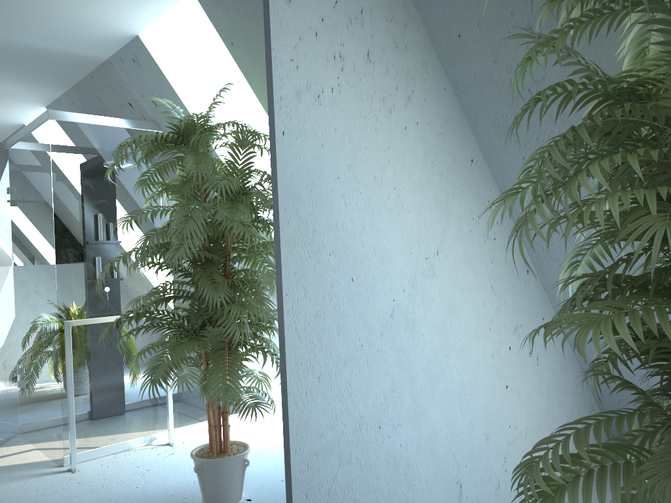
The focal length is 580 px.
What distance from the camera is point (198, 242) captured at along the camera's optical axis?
1.58 metres

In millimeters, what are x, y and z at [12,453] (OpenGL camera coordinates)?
(-705, -441, -1267)

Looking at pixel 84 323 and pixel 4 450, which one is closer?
pixel 4 450

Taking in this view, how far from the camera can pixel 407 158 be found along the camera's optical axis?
215 centimetres

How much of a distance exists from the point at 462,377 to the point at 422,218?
66 centimetres

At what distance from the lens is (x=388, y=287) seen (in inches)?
80.7

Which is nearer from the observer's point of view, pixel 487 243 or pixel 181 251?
pixel 181 251

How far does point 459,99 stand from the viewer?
2353 mm

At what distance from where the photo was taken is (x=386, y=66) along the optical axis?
6.86 ft

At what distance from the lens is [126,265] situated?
1.45 metres

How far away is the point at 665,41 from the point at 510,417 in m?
1.74

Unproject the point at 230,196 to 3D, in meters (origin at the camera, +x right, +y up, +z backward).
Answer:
(-0.30, 0.16, -1.66)

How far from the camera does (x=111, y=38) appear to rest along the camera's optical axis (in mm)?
1448

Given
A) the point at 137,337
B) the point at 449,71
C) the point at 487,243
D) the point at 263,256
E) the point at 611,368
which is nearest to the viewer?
the point at 137,337

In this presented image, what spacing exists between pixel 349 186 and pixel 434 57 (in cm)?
72

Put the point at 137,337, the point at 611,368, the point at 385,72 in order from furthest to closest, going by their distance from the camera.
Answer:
the point at 611,368 > the point at 385,72 > the point at 137,337

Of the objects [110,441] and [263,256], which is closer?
[110,441]

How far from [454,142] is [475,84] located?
0.23 meters

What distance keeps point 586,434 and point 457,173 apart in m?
1.41

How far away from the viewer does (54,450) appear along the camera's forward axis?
132 centimetres

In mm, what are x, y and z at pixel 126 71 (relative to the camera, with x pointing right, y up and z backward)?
(-529, 456, -1469)

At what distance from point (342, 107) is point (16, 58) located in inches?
38.4

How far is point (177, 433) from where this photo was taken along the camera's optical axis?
1.52 m
